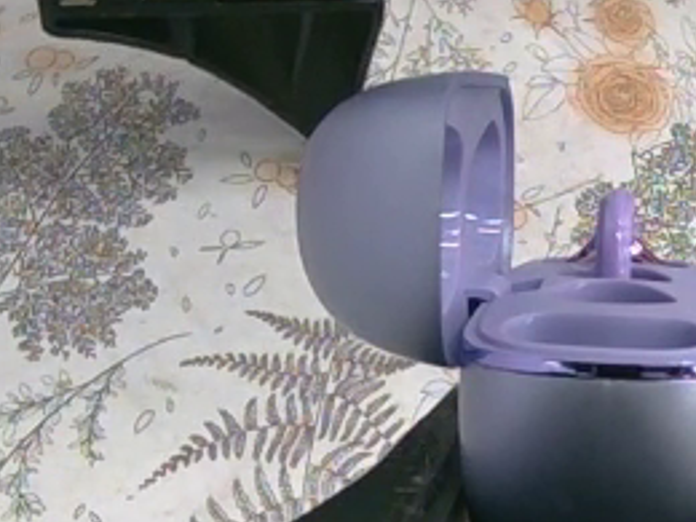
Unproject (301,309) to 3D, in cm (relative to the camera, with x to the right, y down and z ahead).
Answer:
(-1.4, 1.7, 41.7)

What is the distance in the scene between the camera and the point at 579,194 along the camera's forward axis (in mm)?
443

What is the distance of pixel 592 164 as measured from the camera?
1.475 feet

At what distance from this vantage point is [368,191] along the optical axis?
101 mm

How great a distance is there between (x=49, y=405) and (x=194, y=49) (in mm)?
123

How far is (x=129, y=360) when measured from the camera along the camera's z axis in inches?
16.06

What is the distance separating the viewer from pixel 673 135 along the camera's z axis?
459mm

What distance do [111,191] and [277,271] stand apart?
0.217ft

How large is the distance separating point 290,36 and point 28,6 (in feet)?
0.453

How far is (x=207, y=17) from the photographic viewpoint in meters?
0.365

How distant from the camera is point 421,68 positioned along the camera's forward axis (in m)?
0.472

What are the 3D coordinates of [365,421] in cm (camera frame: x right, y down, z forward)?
(0.7, 5.4, 39.7)

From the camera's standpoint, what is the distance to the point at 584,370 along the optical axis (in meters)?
0.093

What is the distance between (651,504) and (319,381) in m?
0.312

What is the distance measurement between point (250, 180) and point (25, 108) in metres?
0.085

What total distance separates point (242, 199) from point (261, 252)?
0.077ft

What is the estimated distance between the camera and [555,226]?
0.436 m

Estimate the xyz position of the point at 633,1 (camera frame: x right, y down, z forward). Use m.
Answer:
(0.124, -0.114, 0.493)
